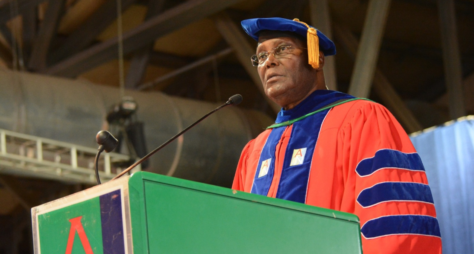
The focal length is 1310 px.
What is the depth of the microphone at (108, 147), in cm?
358.0
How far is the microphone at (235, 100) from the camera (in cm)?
409.8
